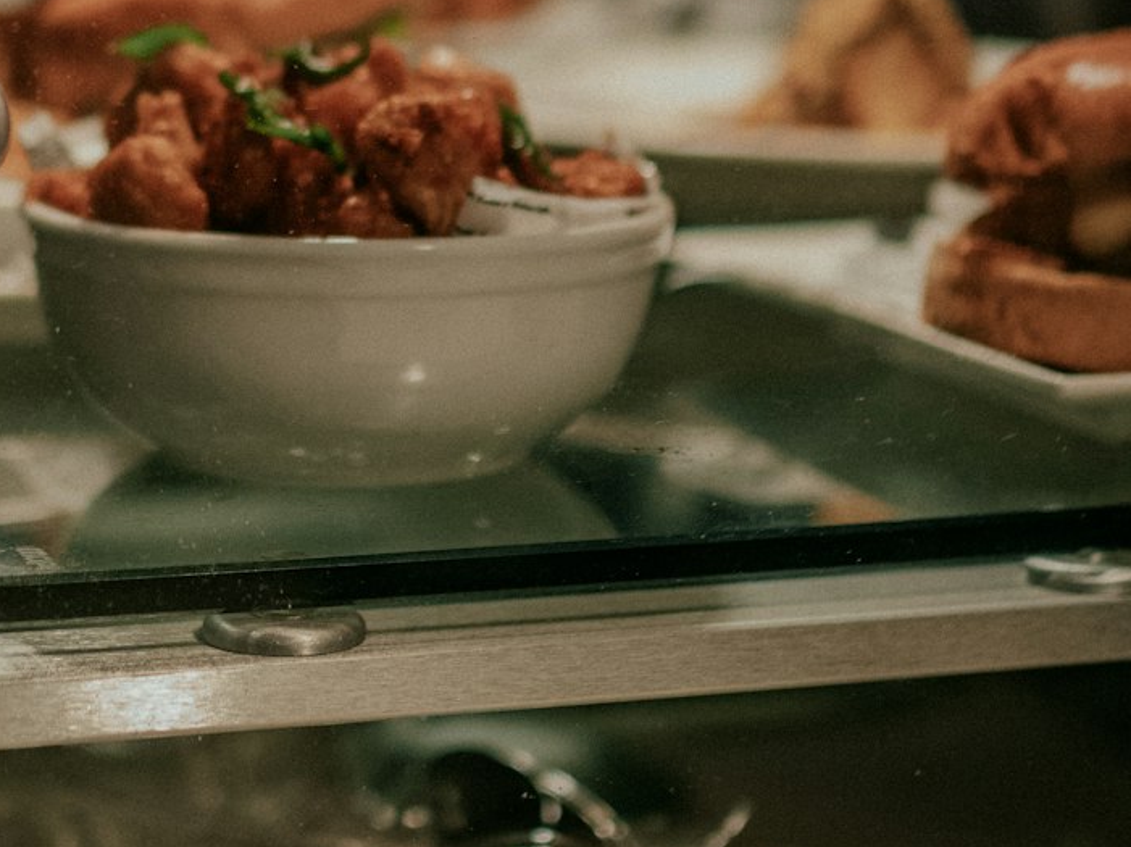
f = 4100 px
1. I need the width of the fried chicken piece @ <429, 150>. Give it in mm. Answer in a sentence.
The physical width of the fried chicken piece @ <429, 150> comes out to 38 mm.
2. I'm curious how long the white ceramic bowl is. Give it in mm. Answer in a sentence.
The length of the white ceramic bowl is about 147 mm.
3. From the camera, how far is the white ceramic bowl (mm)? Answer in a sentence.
From the viewpoint of this photo, the white ceramic bowl is 1033 mm away.
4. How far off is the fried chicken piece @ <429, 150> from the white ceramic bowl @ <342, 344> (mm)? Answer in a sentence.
The segment joining the white ceramic bowl @ <342, 344> and the fried chicken piece @ <429, 150> has a length of 58 mm.
